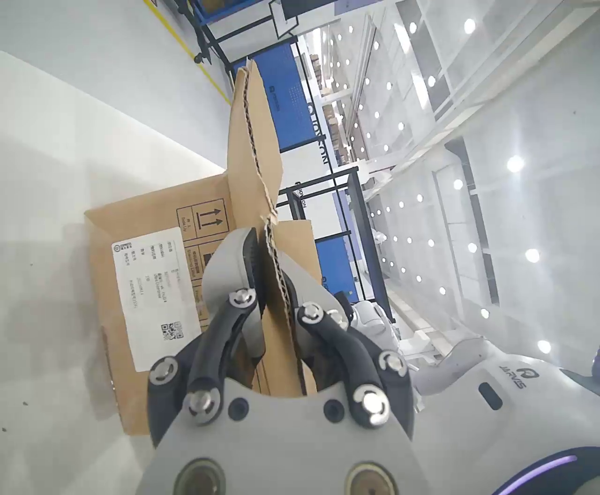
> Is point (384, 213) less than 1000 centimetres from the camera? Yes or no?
yes
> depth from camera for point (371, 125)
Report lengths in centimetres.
I'd say 561.0 centimetres.
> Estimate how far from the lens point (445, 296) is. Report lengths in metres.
Maybe 5.428 metres.
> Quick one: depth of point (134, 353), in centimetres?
It's 22.6 centimetres away.
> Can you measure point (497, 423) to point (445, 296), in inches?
Roughly 246.5 inches in a straight line.
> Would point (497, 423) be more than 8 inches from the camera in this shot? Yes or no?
yes
